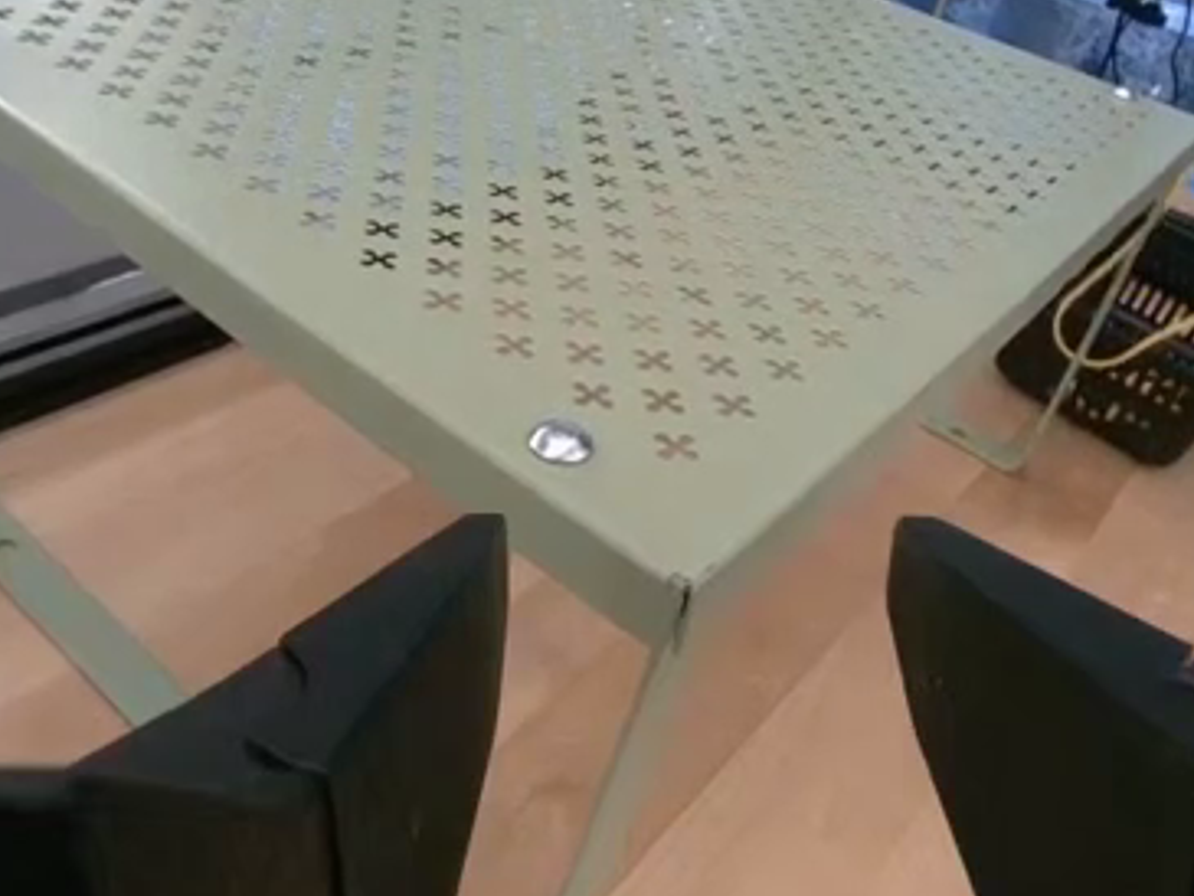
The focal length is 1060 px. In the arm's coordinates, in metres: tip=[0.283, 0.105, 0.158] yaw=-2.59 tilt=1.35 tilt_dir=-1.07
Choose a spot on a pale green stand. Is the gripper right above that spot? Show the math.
Pale green stand: pixel (623, 210)
Where the gripper would land: (651, 685)
Gap right in the picture: about -0.002 m
Gap up in the picture: about 0.120 m
Picture right, in the arm's axes = (cos(yaw), sin(yaw)) = (cos(-2.59), sin(-2.59)) = (-0.852, -0.524)
Picture up, in the arm's axes = (-sin(yaw), cos(yaw)) = (0.524, -0.852)
Move = gap right * picture right + gap up * picture up = -0.002 * (-0.852, -0.524) + 0.120 * (0.524, -0.852) = (0.065, -0.101) m
New position = tip + move = (0.283, 0.105) + (0.065, -0.101) = (0.348, 0.004) m
Length of the move = sqrt(0.065^2 + (-0.101)^2) = 0.120 m
Lined up (within 0.02 m)? 0.120 >= 0.02, so no
